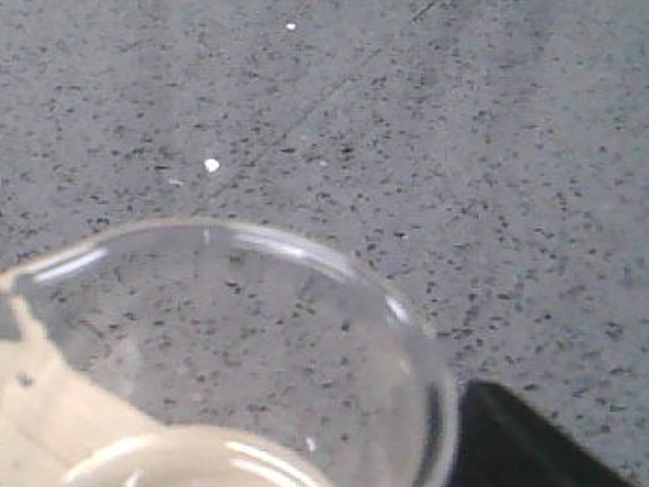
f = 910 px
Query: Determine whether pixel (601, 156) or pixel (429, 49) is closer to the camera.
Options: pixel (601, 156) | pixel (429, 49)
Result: pixel (601, 156)
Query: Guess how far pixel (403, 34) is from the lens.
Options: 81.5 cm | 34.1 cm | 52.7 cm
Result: 34.1 cm
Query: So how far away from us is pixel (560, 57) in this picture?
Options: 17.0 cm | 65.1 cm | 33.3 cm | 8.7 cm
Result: 33.3 cm
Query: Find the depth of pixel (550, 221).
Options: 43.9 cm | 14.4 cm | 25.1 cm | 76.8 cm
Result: 25.1 cm
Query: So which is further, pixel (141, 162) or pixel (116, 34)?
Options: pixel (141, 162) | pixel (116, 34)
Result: pixel (116, 34)
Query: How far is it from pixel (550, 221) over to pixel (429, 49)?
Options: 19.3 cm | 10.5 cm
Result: 10.5 cm
